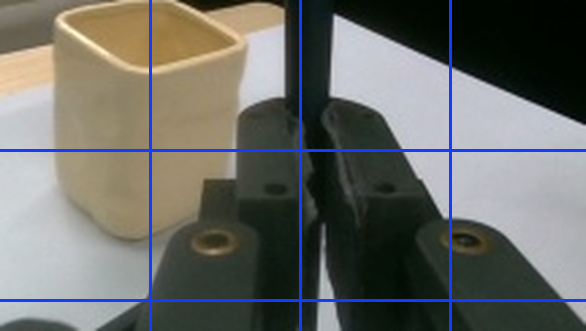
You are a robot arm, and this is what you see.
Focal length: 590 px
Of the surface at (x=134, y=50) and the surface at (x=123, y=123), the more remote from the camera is the surface at (x=134, y=50).
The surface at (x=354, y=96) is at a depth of 53.5 centimeters.
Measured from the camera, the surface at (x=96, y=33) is 31.7 centimeters away.
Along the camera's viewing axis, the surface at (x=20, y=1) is 156.7 centimeters out.
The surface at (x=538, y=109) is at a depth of 58.5 centimeters.
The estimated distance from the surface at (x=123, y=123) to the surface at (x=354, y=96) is 29.4 centimeters.
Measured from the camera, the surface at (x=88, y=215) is 33.8 centimeters away.
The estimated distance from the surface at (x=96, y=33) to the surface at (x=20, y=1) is 146.4 centimeters.
